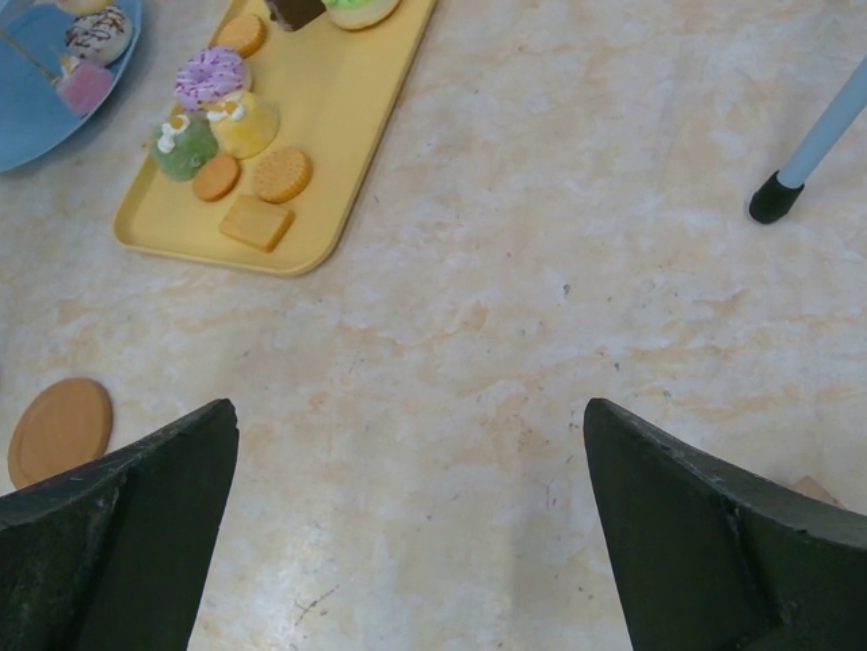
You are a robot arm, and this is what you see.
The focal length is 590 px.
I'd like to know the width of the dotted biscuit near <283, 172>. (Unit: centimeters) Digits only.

4.7

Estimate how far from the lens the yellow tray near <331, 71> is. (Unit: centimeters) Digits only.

49.1

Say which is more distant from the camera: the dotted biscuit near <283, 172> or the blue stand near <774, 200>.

dotted biscuit

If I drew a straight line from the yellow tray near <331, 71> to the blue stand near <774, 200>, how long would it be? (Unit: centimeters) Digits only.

35.4

